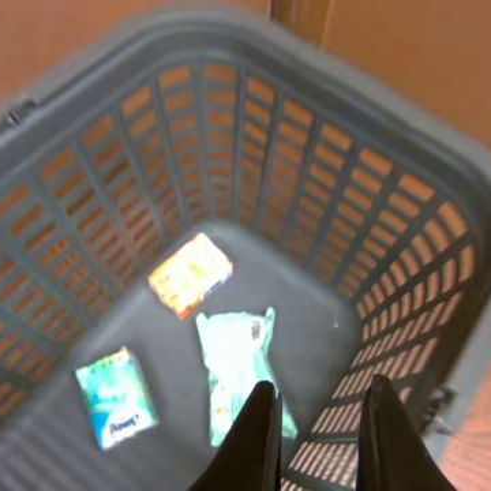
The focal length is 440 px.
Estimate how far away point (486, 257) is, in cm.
27.9
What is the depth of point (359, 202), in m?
0.363
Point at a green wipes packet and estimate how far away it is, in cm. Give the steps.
Pixel: (109, 377)
Opposite edges: (102, 358), (129, 436)
Apparent span = sqrt((129 - 102)**2 + (436 - 358)**2) = 83 px
Actual span ~ 7.4 cm
Depth = focal length * actual span / apparent span = 440 * 7.4 / 83 = 39.2 cm
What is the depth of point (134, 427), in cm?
38.6
